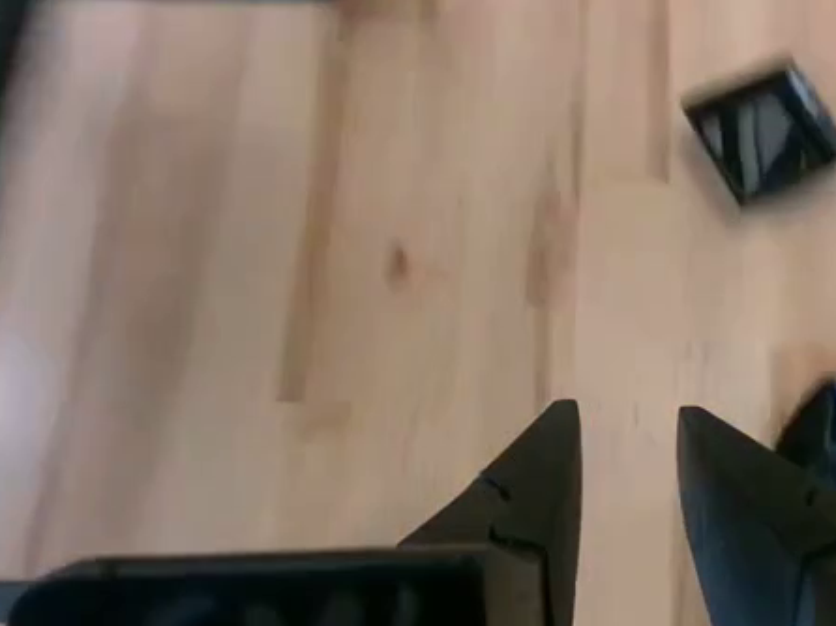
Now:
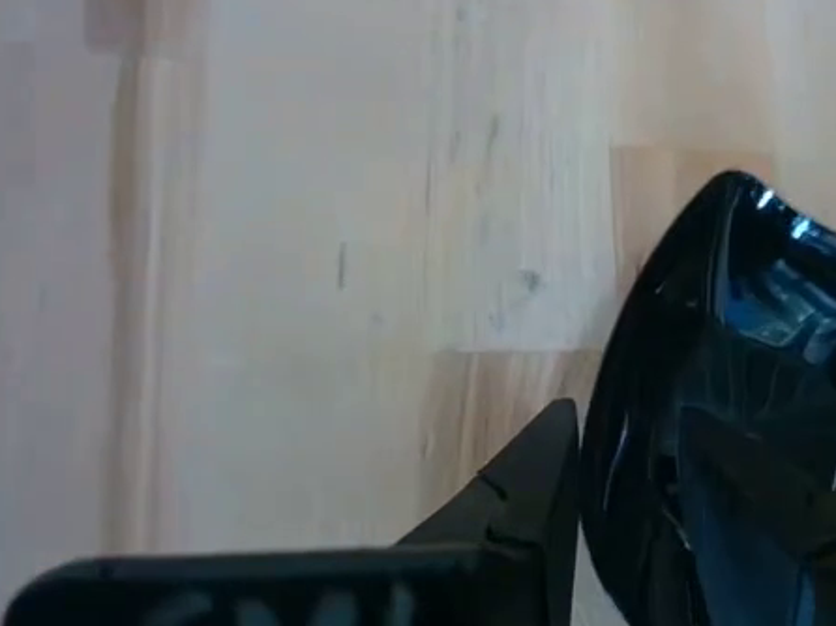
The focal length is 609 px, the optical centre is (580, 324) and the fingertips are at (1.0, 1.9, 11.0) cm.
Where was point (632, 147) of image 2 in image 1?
[783, 351]
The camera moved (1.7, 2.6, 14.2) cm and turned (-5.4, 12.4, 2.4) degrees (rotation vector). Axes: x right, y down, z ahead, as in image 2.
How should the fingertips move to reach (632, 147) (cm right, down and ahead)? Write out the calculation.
Match in image 1: (783, 351)
Lens distortion: small
Without the rotation = (783, 351) rotated by (5.4, -12.4, -2.4) degrees = (644, 288)
Parallax in y = 288 - 147 = 141 px
Pixels from centre = 288 - 324 = -36 px
Depth = (focal length * move down - pixels from centre * move ahead) / parallax = (609 * 2.6 - (-36) * 14.2) / 141 = (1583.4 - (-511.2)) / 141 = 2094.6 / 141 = 14.9 cm
Right of the camera = (x - centre x) * depth / focal length = (632 - 580) * 14.9 / 609 = 1.3 cm
Down from the camera = (y - centre y) * depth / focal length = (147 - 324) * 14.9 / 609 = -4.3 cm
From the fingertips = (right, down, depth) - fingertips = (1.3, -4.3, 14.9) - (1.0, 1.9, 11.0) = (0.3, -6.2, 3.9) cm
Between the fingers? no
